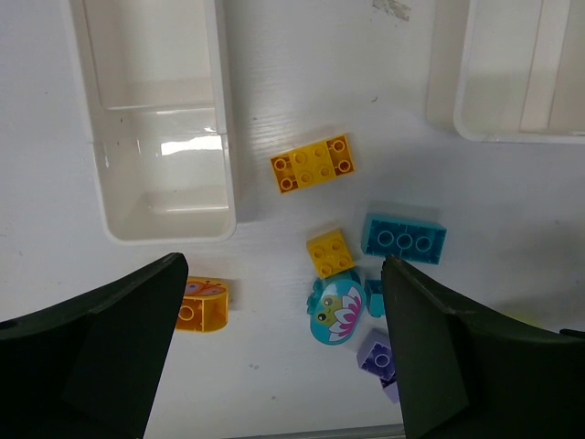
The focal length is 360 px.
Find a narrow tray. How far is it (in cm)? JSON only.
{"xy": [165, 215], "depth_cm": 30.9}
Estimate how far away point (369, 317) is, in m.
0.334
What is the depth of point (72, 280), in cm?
33.3
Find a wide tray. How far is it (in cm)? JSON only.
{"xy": [475, 110], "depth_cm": 28.7}
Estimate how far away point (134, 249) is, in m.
0.324
